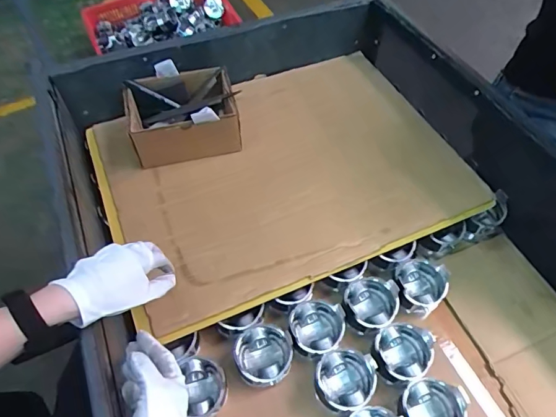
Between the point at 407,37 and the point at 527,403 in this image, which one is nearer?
the point at 527,403

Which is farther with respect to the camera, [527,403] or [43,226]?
[43,226]

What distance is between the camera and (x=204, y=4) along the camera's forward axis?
1722 millimetres

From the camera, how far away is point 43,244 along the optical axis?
131.8 centimetres

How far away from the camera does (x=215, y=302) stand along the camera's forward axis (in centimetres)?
63.8

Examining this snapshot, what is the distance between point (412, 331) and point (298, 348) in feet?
0.607

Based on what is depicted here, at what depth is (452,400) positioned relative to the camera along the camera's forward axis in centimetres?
61.6

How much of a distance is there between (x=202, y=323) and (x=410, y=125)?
0.588 m

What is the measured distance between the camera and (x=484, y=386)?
2.181 ft

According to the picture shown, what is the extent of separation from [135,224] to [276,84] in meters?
0.434

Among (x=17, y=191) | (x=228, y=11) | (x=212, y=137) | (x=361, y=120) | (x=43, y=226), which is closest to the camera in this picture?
(x=212, y=137)

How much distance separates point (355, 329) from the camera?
690 millimetres

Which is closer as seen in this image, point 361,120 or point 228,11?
point 361,120

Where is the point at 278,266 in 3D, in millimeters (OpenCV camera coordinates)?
(1, 94, 677)

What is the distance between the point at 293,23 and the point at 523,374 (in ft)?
2.578

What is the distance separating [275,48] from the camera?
0.892 meters

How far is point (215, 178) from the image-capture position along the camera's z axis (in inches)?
30.72

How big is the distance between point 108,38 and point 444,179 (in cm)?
152.5

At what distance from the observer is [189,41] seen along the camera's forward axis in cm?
82.2

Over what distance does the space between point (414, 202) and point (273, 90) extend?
15.29 inches

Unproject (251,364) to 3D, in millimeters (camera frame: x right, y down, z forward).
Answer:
(-42, 246, 658)

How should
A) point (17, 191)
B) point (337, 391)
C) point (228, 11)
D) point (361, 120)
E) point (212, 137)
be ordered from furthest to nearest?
point (228, 11), point (17, 191), point (361, 120), point (212, 137), point (337, 391)

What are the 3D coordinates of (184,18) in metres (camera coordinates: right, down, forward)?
(-0.387, -0.785, 1.725)
